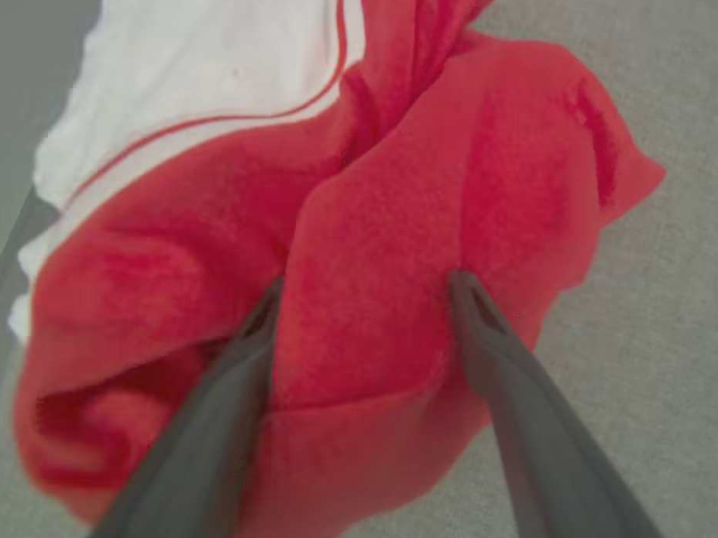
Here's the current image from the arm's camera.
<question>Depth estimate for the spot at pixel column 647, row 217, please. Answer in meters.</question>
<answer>About 0.137 meters</answer>
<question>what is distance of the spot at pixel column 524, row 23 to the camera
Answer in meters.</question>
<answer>About 0.144 meters</answer>
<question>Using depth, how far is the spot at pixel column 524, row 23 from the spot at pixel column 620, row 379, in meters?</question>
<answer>About 0.148 meters</answer>
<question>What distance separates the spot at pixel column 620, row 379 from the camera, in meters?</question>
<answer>About 0.136 meters</answer>
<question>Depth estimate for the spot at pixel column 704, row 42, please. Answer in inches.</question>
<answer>About 5.5 inches</answer>
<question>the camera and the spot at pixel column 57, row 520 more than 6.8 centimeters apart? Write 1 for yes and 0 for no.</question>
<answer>1</answer>
